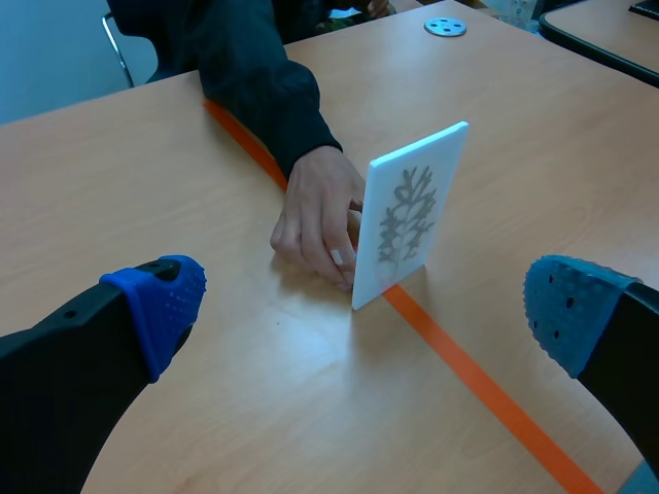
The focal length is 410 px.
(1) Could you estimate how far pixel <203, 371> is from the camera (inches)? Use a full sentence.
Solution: The distance between the lens and pixel <203, 371> is 12.2in.
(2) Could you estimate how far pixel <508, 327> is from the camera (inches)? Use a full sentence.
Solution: The distance between the lens and pixel <508, 327> is 13.3in.
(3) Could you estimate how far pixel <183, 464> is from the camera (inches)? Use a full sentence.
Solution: The distance between the lens and pixel <183, 464> is 10.6in.
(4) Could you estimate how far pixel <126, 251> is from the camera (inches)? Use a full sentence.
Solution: The distance between the lens and pixel <126, 251> is 14.9in.
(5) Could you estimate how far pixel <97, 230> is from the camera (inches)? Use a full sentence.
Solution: The distance between the lens and pixel <97, 230> is 15.5in.
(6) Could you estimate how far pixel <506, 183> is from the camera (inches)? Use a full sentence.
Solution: The distance between the lens and pixel <506, 183> is 17.7in.
